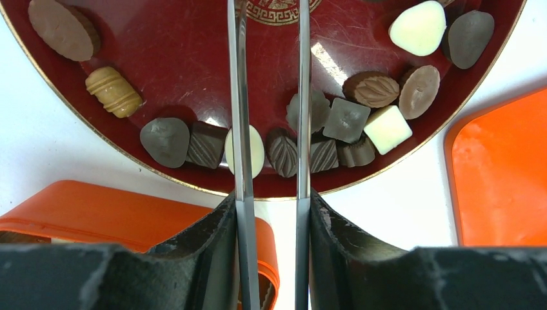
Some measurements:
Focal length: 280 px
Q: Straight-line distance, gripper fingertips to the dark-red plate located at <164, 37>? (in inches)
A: 4.8 in
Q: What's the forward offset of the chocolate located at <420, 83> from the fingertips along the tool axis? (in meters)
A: 0.074 m
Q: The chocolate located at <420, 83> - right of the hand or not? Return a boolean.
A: True
